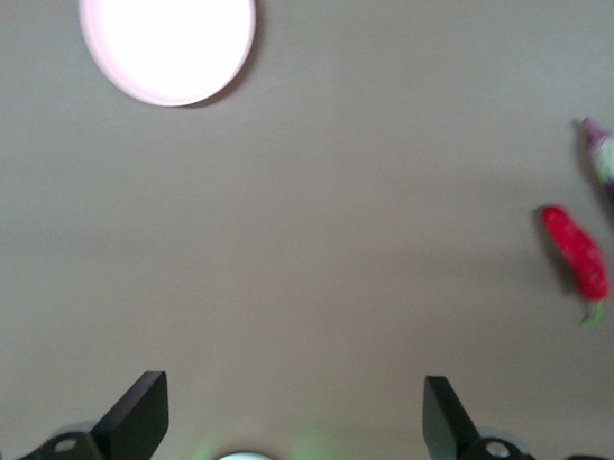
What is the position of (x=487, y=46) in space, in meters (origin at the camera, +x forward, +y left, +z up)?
(0.493, -0.208, 0.212)

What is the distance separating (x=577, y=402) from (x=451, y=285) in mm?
253

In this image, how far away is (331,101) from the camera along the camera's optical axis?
52.8 cm

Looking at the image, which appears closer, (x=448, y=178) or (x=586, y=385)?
(x=448, y=178)

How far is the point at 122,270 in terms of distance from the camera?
0.62 metres

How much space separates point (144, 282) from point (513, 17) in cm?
57.4

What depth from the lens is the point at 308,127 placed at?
0.54 meters

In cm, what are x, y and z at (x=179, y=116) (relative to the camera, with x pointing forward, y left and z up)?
(55.3, 16.0, 14.3)

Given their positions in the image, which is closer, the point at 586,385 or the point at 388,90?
the point at 388,90

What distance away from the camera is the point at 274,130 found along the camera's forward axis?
54.4 centimetres

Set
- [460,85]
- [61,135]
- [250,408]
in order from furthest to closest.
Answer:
1. [250,408]
2. [61,135]
3. [460,85]

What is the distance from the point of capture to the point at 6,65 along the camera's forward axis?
1.846 ft

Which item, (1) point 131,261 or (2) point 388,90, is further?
(1) point 131,261

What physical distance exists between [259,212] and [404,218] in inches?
7.38

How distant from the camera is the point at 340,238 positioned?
56.9cm

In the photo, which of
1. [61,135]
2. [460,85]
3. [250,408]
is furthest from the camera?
[250,408]

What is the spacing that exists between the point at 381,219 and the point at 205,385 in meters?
0.36

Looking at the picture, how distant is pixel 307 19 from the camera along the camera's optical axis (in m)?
0.51

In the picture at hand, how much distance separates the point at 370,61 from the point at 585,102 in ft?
0.84

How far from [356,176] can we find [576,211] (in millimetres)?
279

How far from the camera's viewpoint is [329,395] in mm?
630

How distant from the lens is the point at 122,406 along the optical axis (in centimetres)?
12.5

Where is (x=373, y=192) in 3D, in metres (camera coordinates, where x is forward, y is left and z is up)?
(0.550, -0.084, 0.048)
